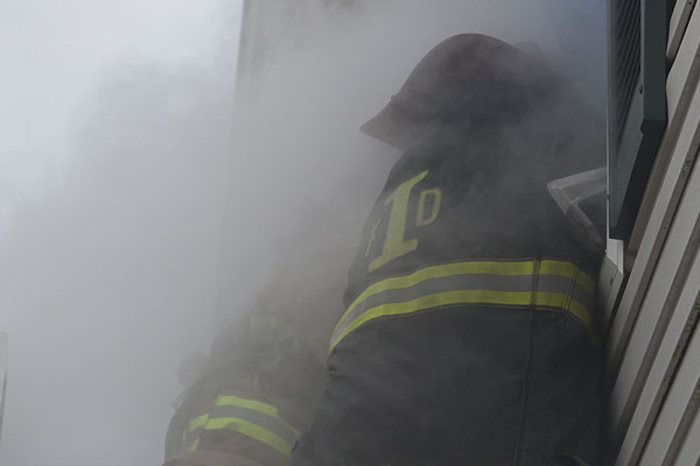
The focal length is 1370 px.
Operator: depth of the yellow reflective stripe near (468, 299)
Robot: 223.9 cm
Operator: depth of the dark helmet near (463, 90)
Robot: 263.2 cm
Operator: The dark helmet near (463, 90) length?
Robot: 37.7 cm
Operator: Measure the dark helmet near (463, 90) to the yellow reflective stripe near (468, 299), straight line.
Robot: 55.0 cm
